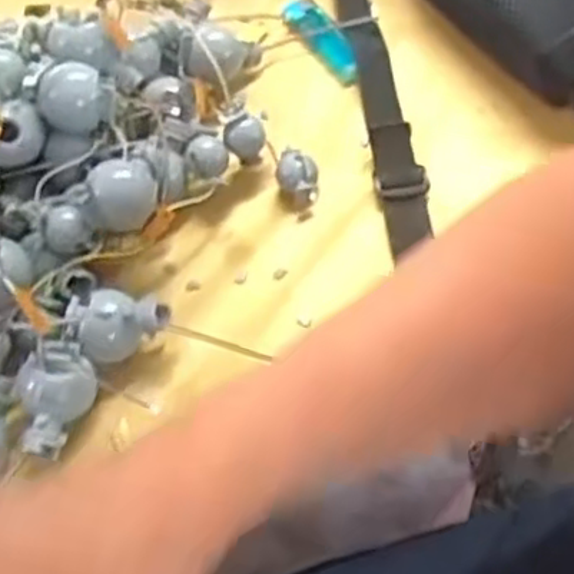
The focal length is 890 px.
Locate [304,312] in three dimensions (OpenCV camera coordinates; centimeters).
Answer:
(1.0, 1.3, 47.8)

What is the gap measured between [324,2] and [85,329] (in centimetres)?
28.4

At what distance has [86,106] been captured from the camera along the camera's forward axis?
1.544ft

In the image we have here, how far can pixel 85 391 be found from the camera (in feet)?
1.445

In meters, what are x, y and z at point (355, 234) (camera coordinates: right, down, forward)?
(0.039, -0.030, 0.498)

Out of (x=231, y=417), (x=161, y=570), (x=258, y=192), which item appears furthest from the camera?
(x=258, y=192)

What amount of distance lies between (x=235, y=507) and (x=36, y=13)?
0.373 meters

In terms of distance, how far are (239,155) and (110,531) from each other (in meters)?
0.278

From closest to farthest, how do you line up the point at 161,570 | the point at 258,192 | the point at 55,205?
the point at 161,570
the point at 55,205
the point at 258,192

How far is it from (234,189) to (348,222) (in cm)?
7.3

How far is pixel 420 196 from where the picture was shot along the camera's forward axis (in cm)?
49.6

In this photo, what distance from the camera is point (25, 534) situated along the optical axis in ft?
0.911

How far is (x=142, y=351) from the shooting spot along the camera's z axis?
1.551 ft

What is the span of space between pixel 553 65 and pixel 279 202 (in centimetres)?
17.7

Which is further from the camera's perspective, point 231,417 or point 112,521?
point 231,417

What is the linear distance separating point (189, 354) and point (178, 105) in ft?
0.497

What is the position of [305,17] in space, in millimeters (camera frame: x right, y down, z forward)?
(13, -181, 586)

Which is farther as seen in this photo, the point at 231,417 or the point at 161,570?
the point at 231,417

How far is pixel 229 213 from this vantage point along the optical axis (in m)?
0.519

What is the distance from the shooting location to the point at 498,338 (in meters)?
0.353

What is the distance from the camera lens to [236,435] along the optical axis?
31.8 centimetres

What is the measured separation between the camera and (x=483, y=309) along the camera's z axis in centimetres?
35.2

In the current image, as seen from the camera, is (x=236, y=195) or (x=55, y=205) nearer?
(x=55, y=205)
